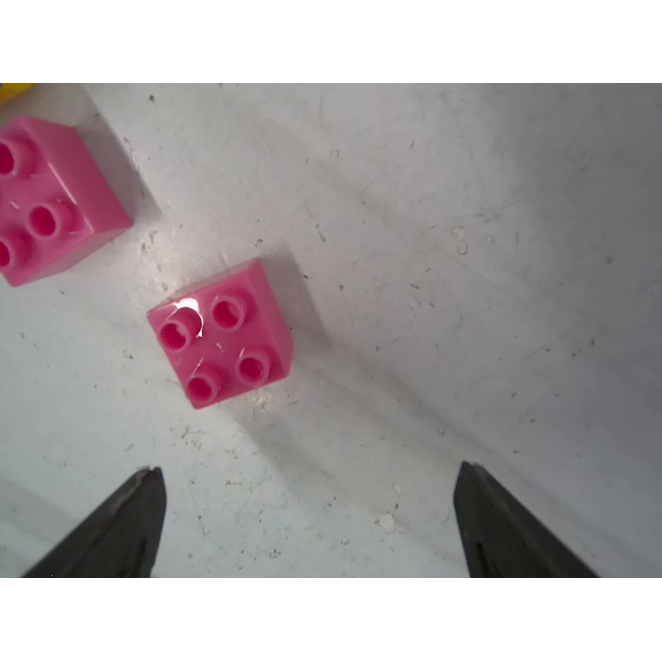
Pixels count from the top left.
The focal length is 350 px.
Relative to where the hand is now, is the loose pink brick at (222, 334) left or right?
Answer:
left
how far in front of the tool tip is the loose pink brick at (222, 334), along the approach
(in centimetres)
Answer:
1.9
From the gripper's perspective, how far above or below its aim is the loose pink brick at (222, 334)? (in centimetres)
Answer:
up 3.5
